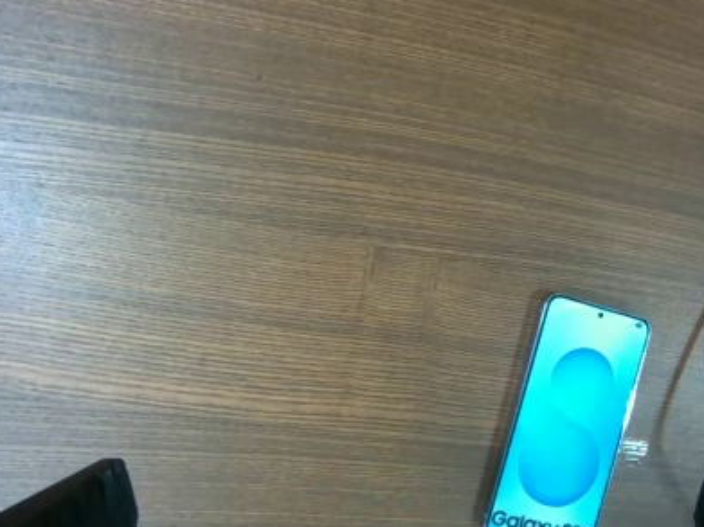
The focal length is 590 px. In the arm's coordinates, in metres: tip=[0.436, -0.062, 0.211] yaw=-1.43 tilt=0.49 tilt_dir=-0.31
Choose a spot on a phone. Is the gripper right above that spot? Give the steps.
Phone: pixel (587, 357)
Going straight down, the gripper lands at: (324, 339)
Offset right in the image ≈ 0.152 m
Offset up in the image ≈ -0.011 m
Image right, in the arm's axes = (cos(yaw), sin(yaw)) = (cos(-1.43), sin(-1.43)) = (0.140, -0.990)
Image up, in the arm's axes = (-sin(yaw), cos(yaw)) = (0.990, 0.140)
Move = offset right × image right + offset up × image up = 0.152 × (0.140, -0.990) + (-0.011) × (0.990, 0.140) = (0.010, -0.152) m
Goal = tip + move = (0.436, -0.062) + (0.010, -0.152) = (0.446, -0.214) m
Distance to move = √(0.010² + (-0.152)²) = 0.152 m
Lined up (within 0.02 m)? 0.152 ≥ 0.02, so no
